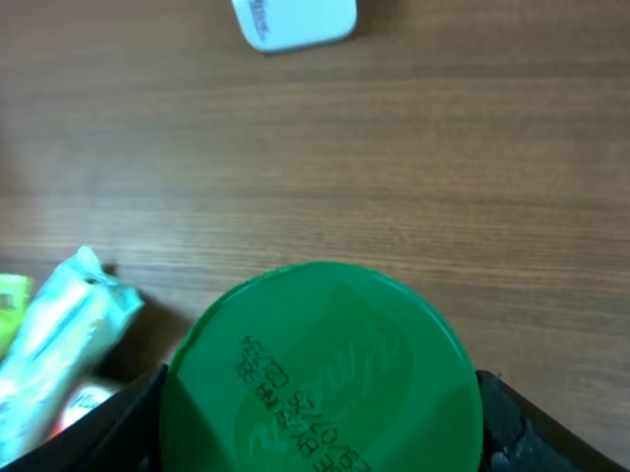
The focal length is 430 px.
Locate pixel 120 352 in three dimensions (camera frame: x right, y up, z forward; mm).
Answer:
(-119, -71, 262)

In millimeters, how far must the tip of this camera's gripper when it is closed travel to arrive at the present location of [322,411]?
17

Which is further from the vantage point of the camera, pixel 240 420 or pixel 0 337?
pixel 0 337

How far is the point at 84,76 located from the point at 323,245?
11.19 inches

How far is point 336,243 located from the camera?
0.868 feet

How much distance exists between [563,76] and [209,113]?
256 mm

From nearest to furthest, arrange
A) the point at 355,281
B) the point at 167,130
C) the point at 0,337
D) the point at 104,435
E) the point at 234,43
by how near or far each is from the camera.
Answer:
the point at 104,435 → the point at 355,281 → the point at 0,337 → the point at 167,130 → the point at 234,43

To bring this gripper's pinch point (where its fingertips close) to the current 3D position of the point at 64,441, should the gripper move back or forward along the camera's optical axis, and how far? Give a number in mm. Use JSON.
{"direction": "back", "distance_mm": 33}

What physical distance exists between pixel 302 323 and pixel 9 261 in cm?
31.4

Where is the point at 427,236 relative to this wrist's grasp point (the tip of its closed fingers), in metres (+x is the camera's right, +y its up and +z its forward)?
(0.066, 0.034, 0.160)

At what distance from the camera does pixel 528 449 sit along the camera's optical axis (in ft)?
0.22

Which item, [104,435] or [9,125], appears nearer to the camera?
[104,435]

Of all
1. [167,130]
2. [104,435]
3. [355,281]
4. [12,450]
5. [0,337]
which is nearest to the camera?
[104,435]

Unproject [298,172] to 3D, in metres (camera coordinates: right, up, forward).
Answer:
(-0.011, 0.044, 0.293)

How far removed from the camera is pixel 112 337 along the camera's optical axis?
231mm

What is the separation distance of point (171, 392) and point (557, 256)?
0.22m

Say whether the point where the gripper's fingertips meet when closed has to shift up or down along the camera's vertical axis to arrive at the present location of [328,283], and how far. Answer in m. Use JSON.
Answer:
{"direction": "up", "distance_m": 0.025}

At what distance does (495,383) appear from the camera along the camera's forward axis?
0.08m

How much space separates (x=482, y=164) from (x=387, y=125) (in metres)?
0.07

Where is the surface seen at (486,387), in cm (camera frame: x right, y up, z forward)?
(3.4, -3.0, 8.4)

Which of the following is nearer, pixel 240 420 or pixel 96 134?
pixel 240 420

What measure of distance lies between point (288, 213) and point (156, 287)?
98 mm

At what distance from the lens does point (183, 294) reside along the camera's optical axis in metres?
0.27

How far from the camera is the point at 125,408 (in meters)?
0.07

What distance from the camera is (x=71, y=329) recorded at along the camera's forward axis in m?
0.23

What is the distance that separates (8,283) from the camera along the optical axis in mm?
253

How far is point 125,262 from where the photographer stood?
0.949 ft
